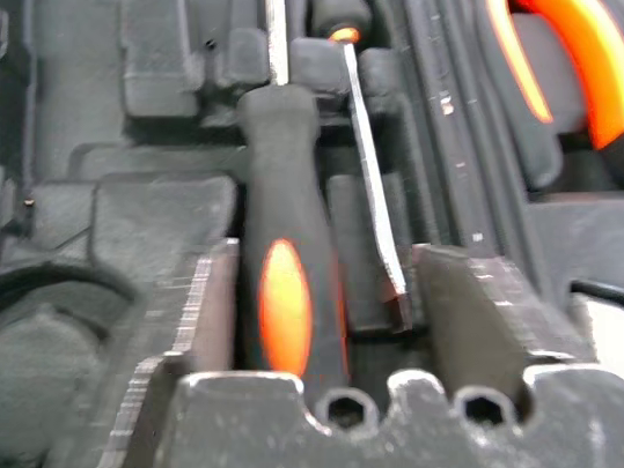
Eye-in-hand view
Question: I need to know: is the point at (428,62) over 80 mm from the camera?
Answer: yes

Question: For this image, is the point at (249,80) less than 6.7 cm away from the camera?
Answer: no

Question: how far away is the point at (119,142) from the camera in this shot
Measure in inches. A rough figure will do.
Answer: 5

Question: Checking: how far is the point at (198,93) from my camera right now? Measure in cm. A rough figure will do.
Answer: 13

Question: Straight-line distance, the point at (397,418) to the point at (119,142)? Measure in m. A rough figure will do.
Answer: 0.12

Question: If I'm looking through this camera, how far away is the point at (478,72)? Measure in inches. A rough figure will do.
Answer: 5

